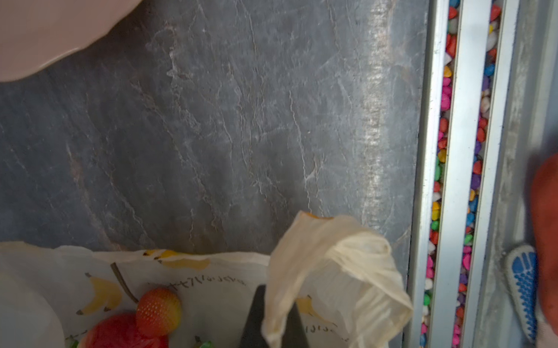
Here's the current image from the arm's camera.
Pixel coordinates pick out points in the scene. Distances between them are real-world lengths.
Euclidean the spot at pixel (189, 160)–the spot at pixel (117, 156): 64 mm
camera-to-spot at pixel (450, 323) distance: 254 mm
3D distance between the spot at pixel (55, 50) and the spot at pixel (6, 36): 54 mm
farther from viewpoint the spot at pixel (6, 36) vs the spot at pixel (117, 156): the spot at pixel (117, 156)
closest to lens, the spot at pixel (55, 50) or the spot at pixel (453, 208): the spot at pixel (55, 50)
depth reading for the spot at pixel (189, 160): 215 mm
